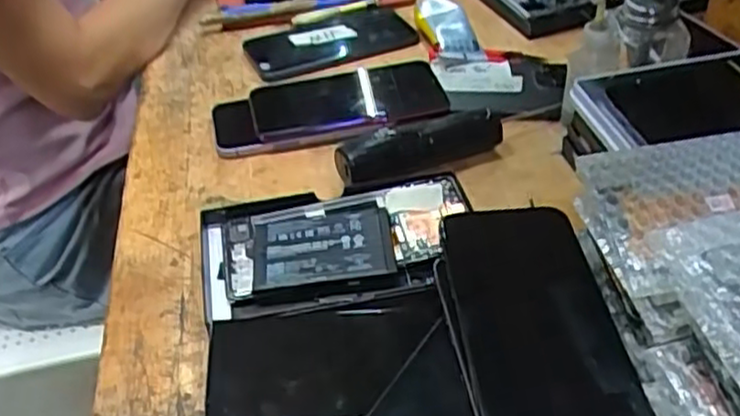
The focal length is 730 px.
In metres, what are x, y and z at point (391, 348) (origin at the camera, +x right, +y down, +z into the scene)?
(0.012, 0.076, 0.391)

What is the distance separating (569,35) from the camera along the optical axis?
0.621m

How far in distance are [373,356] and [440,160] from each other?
180 millimetres

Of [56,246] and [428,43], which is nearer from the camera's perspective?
[428,43]

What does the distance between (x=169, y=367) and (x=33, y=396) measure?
0.856 m

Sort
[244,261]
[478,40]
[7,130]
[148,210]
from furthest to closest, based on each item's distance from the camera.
[7,130] > [478,40] > [148,210] > [244,261]

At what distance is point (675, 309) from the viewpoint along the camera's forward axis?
33.4cm

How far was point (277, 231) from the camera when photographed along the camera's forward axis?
0.466 metres

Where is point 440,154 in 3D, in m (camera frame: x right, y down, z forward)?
(0.050, -0.038, 0.518)

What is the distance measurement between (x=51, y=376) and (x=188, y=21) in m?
0.709

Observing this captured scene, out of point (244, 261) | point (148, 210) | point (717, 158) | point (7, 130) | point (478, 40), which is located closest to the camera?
point (717, 158)

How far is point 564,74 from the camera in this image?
557 millimetres

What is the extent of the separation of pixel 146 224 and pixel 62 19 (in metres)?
0.205

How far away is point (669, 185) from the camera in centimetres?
35.9

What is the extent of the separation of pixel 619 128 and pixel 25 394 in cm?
101.5

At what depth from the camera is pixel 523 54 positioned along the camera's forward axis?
61.1cm

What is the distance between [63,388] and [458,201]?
35.35 inches

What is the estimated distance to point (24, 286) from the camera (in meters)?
0.737

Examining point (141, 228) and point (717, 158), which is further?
point (141, 228)

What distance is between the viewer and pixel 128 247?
0.480 m

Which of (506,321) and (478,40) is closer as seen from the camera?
(506,321)

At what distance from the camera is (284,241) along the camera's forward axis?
45.7cm

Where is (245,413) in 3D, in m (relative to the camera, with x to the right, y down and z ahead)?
(-0.061, 0.101, 0.358)
